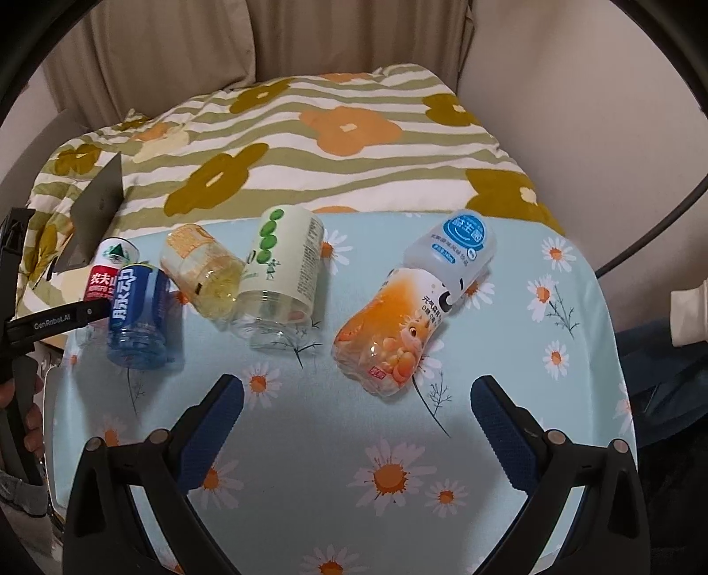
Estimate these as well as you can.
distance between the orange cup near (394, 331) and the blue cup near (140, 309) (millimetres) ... 212
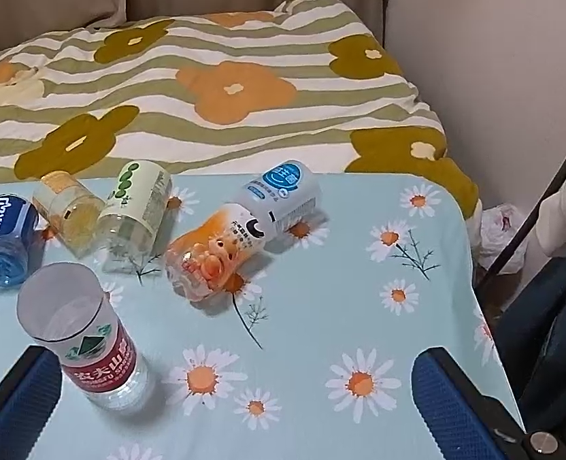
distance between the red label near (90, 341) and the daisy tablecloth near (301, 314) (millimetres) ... 201
